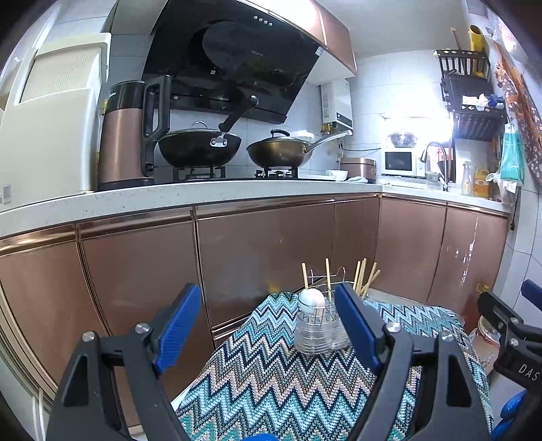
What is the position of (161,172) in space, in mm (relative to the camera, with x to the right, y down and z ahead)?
(-478, -248, 818)

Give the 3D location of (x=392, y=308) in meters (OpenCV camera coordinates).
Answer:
(0.362, 0.233, 0.499)

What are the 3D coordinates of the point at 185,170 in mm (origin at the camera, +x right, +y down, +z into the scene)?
(-306, -214, 702)

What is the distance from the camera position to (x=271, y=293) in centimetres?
63.9

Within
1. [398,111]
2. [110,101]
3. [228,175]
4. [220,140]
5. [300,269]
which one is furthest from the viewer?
[398,111]

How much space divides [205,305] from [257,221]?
0.845 feet

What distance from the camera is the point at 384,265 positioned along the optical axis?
47.91 inches

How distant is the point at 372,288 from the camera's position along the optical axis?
130.8 cm

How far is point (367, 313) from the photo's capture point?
0.089 meters

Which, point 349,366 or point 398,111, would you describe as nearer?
point 349,366

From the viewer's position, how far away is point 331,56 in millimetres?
925

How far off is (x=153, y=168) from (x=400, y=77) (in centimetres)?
207.3

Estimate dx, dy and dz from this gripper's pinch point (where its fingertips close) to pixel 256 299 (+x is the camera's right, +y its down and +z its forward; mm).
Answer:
(-34, 177, 468)

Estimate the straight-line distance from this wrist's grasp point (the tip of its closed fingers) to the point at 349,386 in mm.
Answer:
323

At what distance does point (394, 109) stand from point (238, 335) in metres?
2.008

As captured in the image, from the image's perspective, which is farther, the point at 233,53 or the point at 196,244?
the point at 233,53

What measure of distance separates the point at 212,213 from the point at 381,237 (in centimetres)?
115.0

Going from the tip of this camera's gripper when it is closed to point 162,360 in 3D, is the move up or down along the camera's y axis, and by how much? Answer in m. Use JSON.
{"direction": "down", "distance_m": 0.022}

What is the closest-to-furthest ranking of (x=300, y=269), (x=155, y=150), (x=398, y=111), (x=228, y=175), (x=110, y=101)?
(x=110, y=101) → (x=300, y=269) → (x=155, y=150) → (x=228, y=175) → (x=398, y=111)

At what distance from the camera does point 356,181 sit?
3.898ft

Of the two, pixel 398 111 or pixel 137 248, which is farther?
pixel 398 111

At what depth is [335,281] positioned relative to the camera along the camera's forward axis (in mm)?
923

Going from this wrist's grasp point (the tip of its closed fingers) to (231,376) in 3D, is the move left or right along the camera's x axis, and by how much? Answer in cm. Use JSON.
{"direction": "left", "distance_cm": 6.9}

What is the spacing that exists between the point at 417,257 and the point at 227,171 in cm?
124.3

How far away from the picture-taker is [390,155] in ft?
4.931

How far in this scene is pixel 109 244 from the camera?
0.314 meters

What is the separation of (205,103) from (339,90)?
1.232 metres
